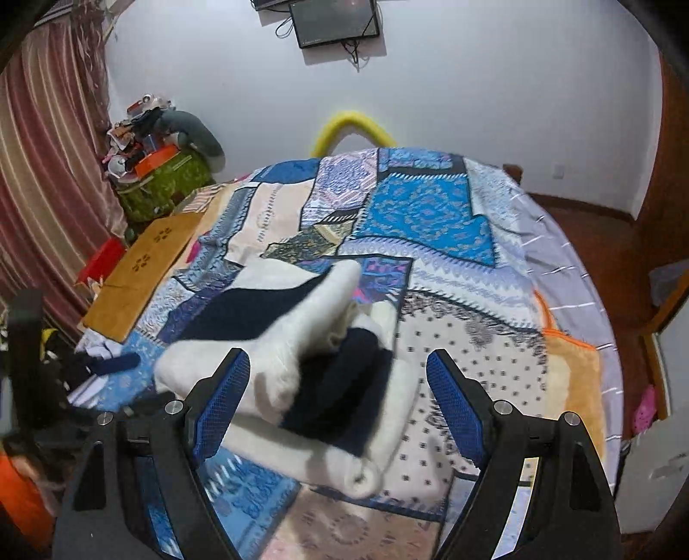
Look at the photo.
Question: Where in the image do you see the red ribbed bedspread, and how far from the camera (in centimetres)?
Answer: Not in this picture.

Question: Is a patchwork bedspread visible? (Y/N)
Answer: Y.

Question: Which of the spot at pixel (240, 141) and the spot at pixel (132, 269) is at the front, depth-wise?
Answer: The spot at pixel (132, 269).

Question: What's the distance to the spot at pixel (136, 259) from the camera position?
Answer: Around 71.0 cm.

